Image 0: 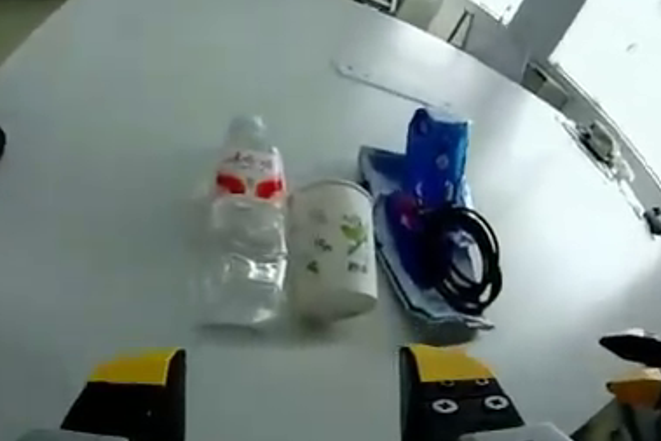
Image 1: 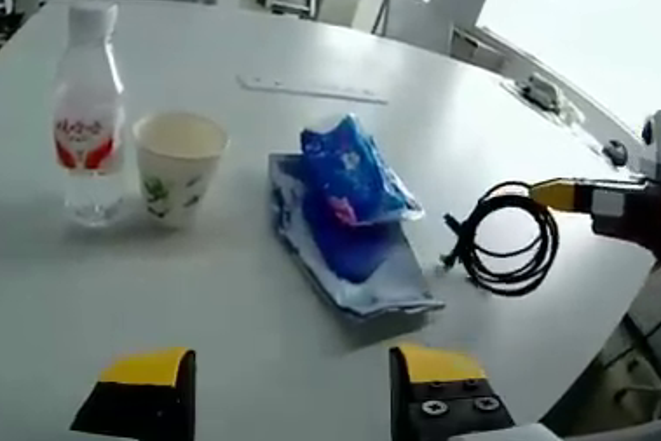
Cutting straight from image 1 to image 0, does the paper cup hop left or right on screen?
right
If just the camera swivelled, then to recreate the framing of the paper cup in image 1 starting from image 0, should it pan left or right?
right
